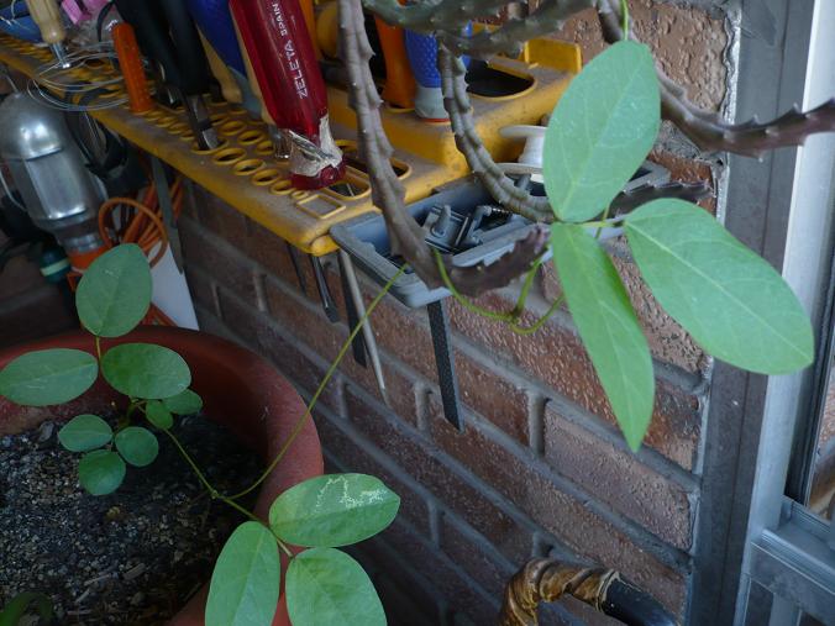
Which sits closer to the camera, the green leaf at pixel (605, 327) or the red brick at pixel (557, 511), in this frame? the green leaf
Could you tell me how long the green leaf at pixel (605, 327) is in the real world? 8 centimeters
